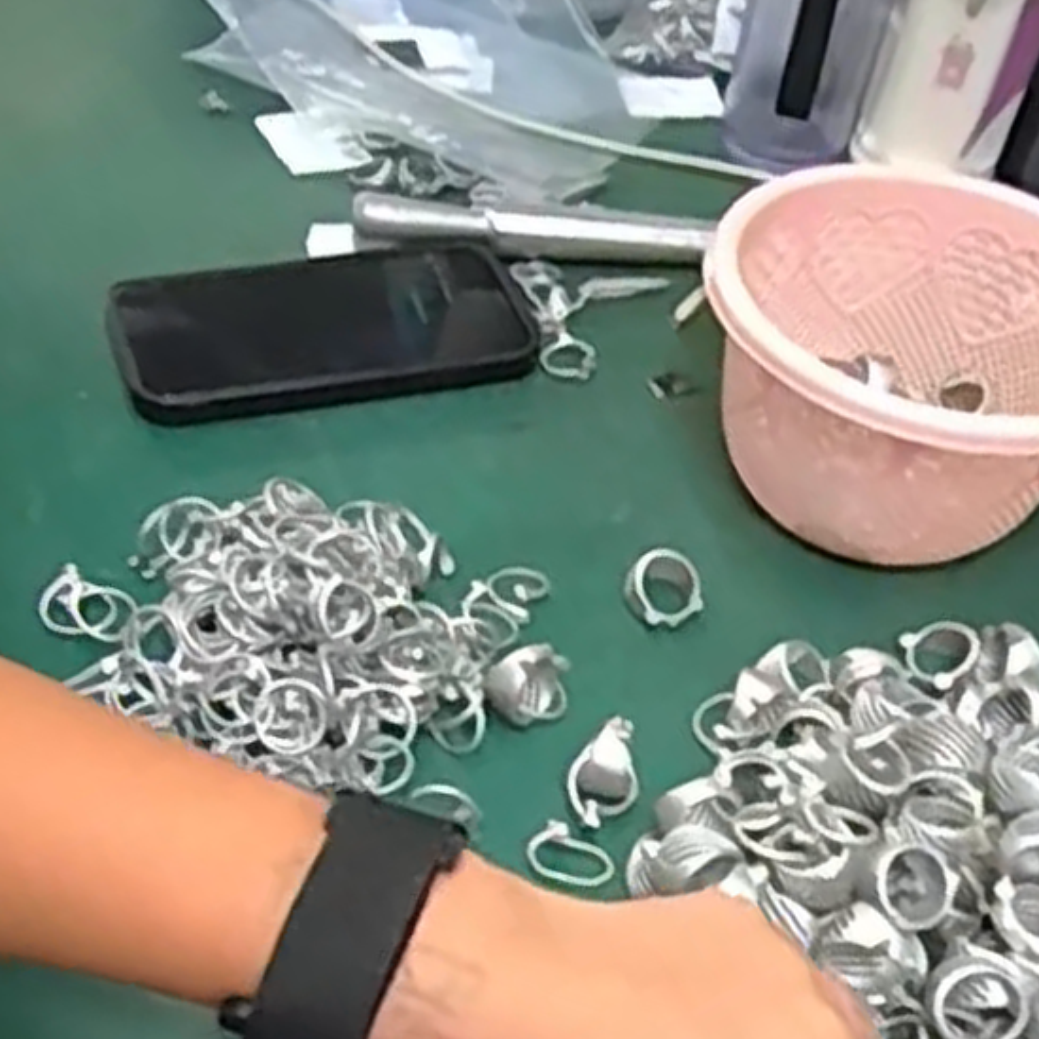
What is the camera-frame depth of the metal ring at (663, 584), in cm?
47.7
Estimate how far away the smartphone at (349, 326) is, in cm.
55.2
